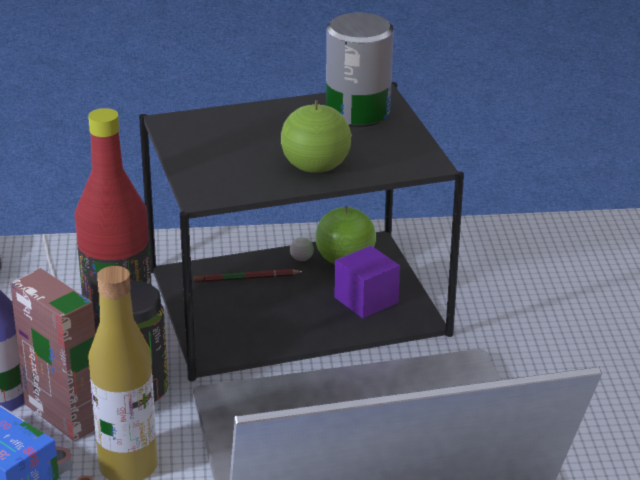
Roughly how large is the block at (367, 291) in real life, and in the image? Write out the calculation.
Physical span ≈ 8.2 cm
Edges: (367, 247), (367, 315)
Span in pixels = 315 - 247 = 68 px
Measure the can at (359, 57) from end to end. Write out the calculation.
Physical span ≈ 12.6 cm
Edges: (359, 13), (359, 126)
Span in pixels = 126 - 13 = 113 px
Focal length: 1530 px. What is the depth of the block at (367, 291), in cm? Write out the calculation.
Depth = focal length × physical span / span in pixels = 1530 × 8.2 / 68 = 184.5 cm
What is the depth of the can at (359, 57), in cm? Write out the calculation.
Depth = focal length × physical span / span in pixels = 1530 × 12.6 / 113 = 170.6 cm
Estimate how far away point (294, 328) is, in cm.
174.9
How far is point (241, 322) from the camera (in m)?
1.758
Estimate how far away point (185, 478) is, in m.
1.543
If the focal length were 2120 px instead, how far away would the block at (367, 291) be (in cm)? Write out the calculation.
Depth = focal length × physical span / span in pixels = 2120 × 8.2 / 68 = 255.6 cm
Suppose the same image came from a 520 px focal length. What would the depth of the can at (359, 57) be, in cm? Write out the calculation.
Depth = focal length × physical span / span in pixels = 520 × 12.6 / 113 = 58.0 cm
